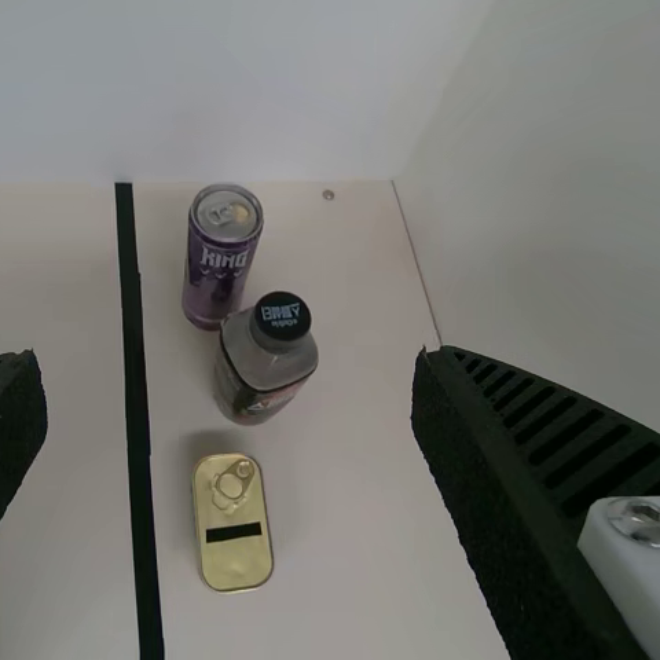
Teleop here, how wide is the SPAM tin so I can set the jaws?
5.5 cm
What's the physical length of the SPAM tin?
10.0 cm
